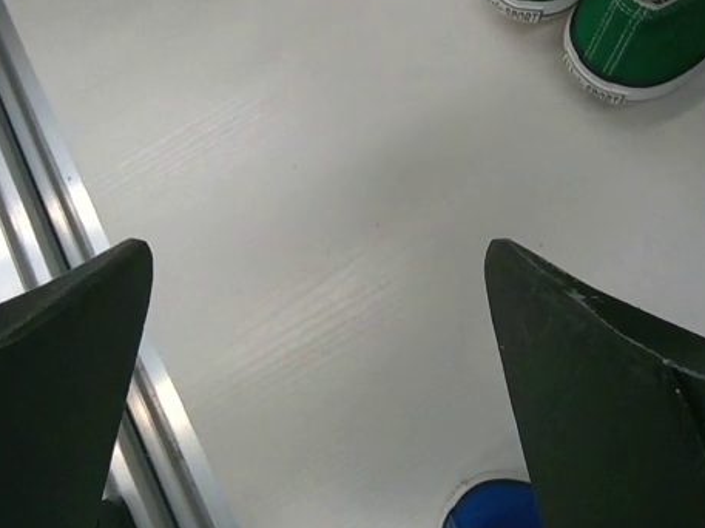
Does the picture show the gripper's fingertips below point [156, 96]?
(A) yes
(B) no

(A) yes

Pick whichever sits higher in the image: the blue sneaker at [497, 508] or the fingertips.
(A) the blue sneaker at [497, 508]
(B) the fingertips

(B) the fingertips

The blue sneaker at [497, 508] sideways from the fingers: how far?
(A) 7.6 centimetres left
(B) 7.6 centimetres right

(B) 7.6 centimetres right

